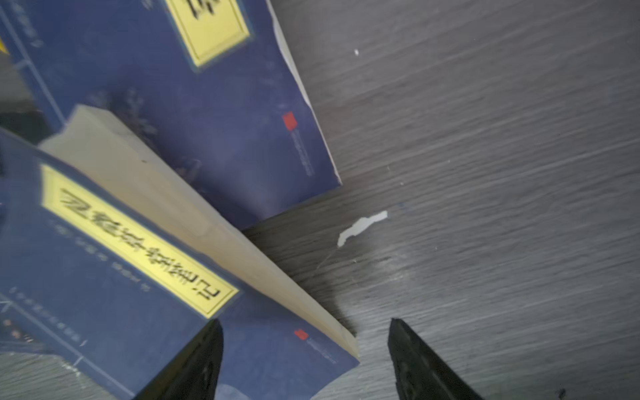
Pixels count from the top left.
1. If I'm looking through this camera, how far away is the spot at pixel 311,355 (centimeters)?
12.5
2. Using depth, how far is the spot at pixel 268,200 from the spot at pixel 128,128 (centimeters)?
7.7
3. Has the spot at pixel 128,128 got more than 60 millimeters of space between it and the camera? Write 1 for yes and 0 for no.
1
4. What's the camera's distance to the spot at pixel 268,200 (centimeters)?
11.9
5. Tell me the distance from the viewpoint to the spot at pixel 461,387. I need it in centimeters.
6.5
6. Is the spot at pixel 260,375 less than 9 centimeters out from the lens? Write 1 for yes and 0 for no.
0
